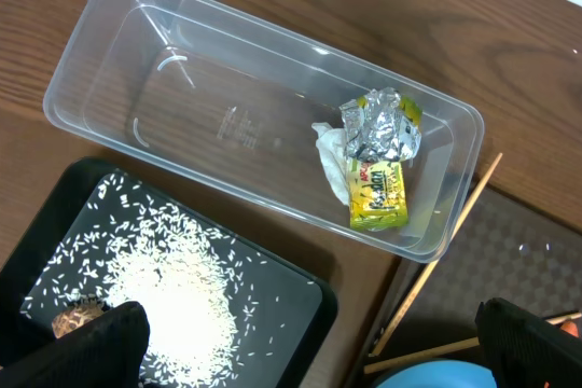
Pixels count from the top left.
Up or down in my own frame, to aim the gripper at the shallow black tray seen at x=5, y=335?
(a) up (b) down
(b)
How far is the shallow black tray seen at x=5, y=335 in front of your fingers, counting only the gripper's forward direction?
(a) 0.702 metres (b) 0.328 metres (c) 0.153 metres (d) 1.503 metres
(c)
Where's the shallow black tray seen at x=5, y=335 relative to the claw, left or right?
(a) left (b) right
(a)
